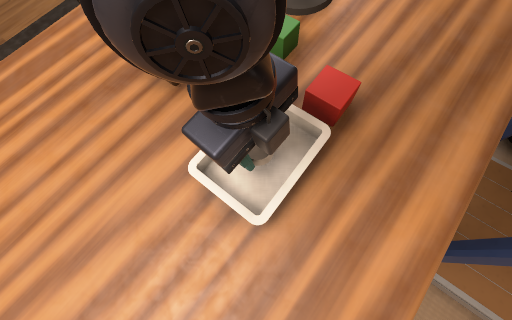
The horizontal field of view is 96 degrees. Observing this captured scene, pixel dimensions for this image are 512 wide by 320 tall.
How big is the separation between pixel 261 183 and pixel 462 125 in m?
0.324

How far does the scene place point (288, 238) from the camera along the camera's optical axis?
0.316m

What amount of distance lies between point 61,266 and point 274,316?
11.72 inches

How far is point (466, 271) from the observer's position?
78.5 centimetres

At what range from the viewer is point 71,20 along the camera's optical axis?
51.2 cm

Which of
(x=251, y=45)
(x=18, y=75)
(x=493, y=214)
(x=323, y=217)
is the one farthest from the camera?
(x=493, y=214)

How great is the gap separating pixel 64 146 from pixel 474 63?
71.5 centimetres

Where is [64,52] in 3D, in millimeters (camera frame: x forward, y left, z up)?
(477, 393, 220)

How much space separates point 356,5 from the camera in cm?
47.1

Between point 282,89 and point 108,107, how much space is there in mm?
359

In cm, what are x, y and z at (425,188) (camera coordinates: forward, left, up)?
(32.8, -23.9, -4.0)

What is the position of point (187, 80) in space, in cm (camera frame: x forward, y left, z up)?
(11.2, 3.3, 3.8)

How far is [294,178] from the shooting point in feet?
1.017

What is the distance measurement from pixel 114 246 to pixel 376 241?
1.178ft

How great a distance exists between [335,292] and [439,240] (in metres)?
0.153

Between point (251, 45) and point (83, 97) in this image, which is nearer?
point (251, 45)

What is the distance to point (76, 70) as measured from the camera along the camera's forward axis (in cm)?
45.6

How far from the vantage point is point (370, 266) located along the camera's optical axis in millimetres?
297

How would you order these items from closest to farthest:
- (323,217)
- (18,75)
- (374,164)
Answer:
(323,217) → (374,164) → (18,75)

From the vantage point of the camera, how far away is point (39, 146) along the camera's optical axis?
1.302ft

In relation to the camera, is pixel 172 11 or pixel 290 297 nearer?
pixel 172 11

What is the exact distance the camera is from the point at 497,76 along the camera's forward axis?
0.388 meters

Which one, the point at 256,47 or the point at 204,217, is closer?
the point at 256,47
